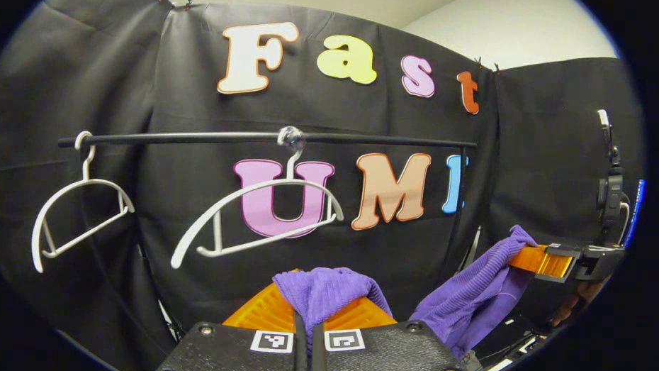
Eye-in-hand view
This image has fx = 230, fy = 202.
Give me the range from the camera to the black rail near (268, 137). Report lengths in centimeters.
Roughly 31.3 cm.
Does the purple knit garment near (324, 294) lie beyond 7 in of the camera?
No.
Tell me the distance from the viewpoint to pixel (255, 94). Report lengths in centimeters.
The depth is 61.3 cm.
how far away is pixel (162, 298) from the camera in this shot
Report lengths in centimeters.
Close to 57.5 cm.
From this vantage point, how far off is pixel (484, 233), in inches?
It's roughly 38.5 in from the lens.
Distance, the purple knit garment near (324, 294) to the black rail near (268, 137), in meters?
Around 0.267 m, point to point.
